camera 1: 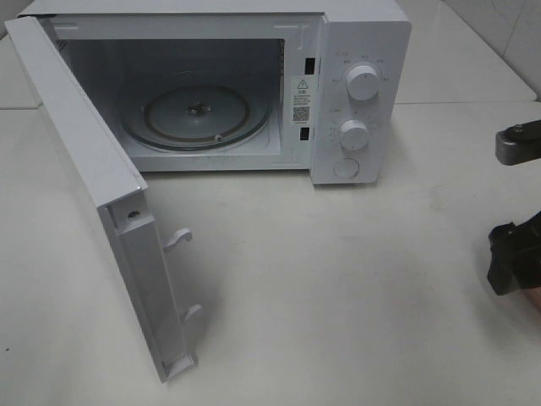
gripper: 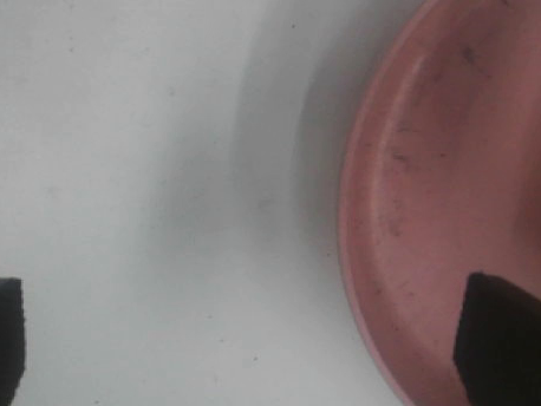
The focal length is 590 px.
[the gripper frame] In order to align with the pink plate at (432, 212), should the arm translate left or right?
right
